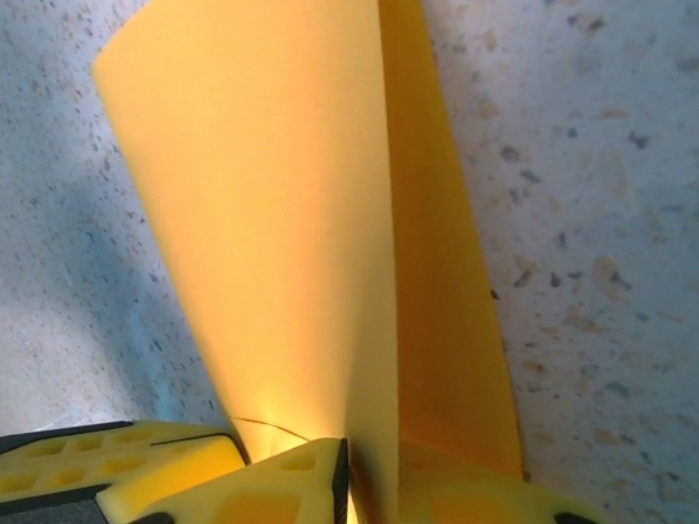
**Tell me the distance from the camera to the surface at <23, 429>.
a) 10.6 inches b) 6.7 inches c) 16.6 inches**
c

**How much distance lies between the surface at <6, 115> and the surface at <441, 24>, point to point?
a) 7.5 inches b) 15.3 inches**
a

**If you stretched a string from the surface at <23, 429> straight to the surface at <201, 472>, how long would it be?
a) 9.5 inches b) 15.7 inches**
b

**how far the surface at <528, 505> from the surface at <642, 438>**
0.7 inches

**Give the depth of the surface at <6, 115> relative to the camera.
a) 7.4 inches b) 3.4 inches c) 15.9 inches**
a

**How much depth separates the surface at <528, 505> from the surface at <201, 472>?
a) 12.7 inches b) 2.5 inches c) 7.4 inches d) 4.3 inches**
b

